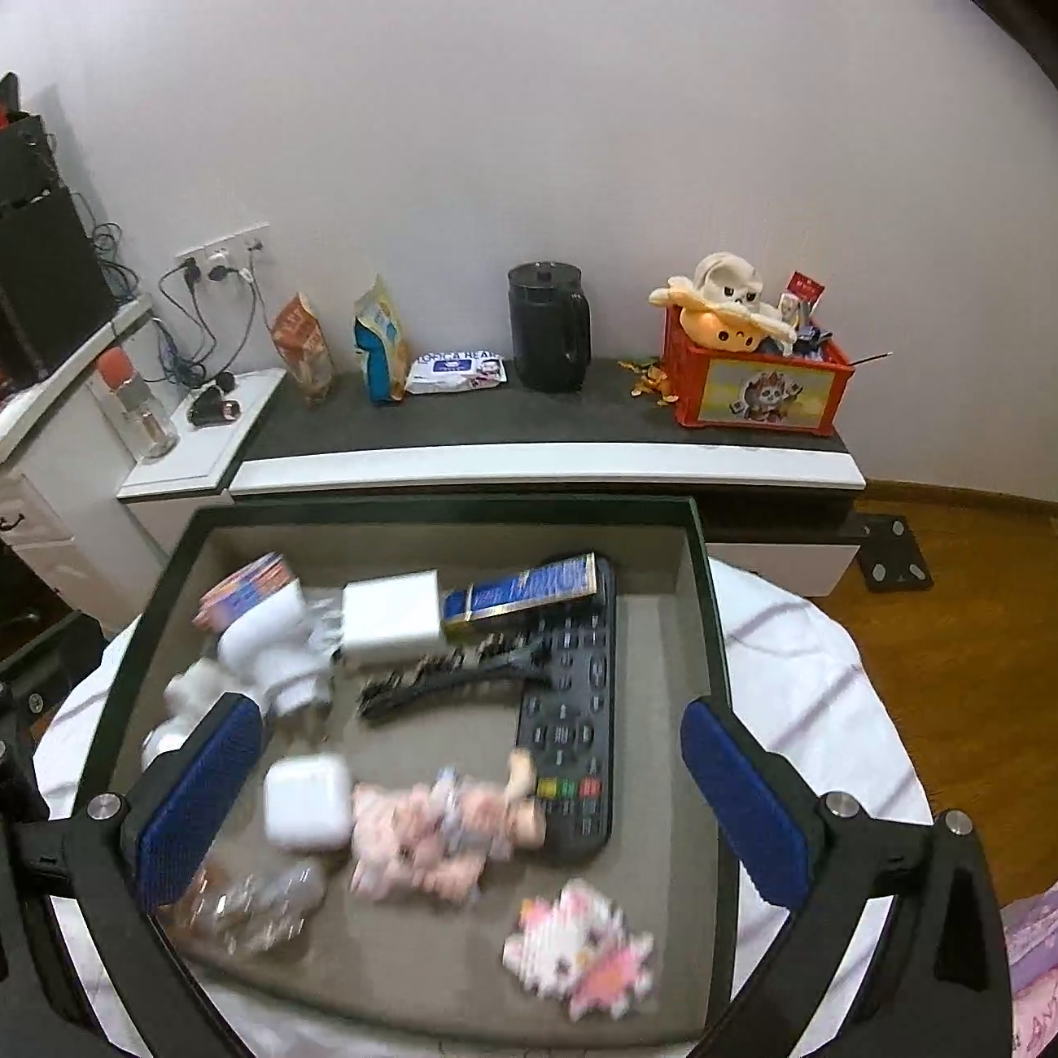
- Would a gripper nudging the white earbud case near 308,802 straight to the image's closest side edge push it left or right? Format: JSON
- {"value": "left"}
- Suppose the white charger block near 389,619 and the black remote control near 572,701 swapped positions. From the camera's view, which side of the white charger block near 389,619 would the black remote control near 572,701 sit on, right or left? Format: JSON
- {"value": "left"}
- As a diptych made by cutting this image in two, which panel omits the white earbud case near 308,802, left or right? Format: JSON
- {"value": "right"}
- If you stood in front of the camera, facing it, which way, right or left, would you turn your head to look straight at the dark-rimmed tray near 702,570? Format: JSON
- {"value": "left"}
